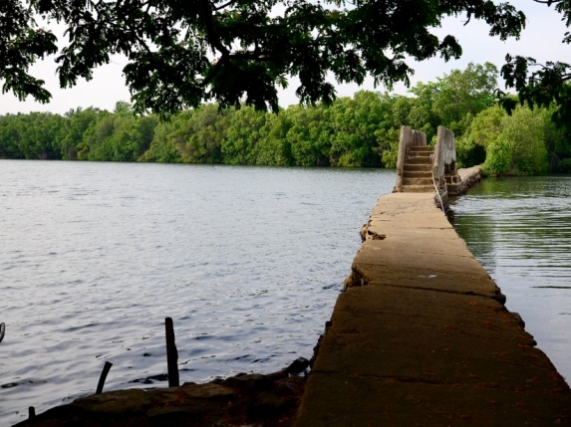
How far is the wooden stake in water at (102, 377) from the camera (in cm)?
527.0
